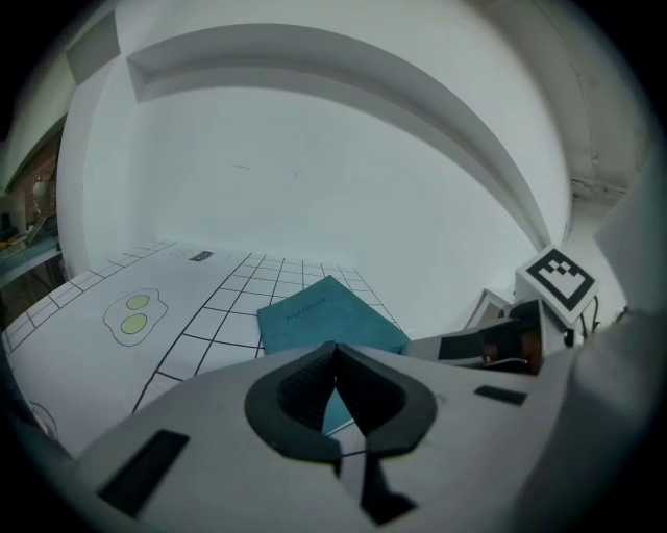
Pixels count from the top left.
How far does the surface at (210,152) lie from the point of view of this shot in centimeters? About 36.2 centimetres from the camera.
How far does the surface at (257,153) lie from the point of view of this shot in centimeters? About 40.3 centimetres from the camera.
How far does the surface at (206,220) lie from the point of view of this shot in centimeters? About 43.9 centimetres from the camera.
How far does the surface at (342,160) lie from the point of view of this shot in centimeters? About 46.3 centimetres from the camera.
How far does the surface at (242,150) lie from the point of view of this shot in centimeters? About 38.8 centimetres from the camera.
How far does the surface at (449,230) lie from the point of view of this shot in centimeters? About 65.1 centimetres from the camera.
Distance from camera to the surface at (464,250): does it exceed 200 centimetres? no
